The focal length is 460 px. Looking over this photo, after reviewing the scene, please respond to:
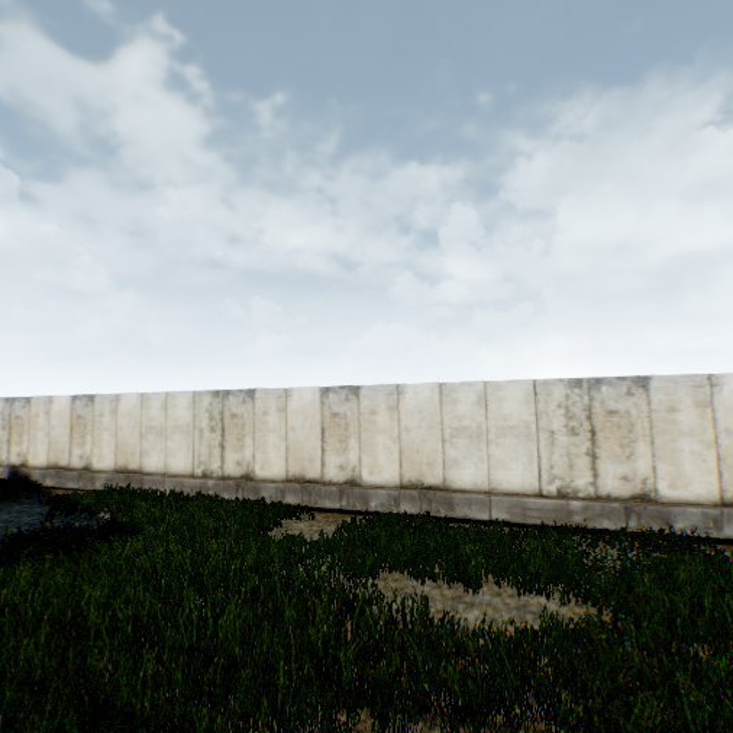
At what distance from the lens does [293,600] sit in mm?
6444

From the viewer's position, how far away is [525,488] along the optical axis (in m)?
12.1

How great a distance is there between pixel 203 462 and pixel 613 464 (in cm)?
1222

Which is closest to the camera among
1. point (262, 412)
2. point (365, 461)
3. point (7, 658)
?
point (7, 658)

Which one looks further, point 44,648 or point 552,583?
point 552,583

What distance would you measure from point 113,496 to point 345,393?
863 cm

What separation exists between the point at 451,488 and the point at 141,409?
11.4 m

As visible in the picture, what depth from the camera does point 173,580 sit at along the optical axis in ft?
23.8

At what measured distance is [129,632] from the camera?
18.8 feet

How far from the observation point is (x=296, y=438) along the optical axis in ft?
47.3

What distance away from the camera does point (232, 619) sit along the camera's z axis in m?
5.97

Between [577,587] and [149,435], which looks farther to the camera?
[149,435]

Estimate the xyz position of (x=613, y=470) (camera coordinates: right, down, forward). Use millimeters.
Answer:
(5906, 2501, 11465)

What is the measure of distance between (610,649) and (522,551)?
143 inches

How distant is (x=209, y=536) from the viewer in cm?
960

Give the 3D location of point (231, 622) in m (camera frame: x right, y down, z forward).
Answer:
(-1.78, 3.35, 5.99)

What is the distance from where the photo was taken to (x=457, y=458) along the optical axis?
12717 mm

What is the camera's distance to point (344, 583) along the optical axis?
8.41m

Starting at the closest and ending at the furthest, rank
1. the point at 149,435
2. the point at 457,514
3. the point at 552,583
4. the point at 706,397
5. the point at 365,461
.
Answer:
the point at 552,583 → the point at 706,397 → the point at 457,514 → the point at 365,461 → the point at 149,435

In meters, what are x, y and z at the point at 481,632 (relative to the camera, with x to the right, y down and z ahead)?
(1.55, 3.61, 6.38)

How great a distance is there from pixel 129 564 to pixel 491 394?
30.3 feet

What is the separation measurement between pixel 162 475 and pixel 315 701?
13.2 m

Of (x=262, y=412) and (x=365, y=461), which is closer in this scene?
(x=365, y=461)
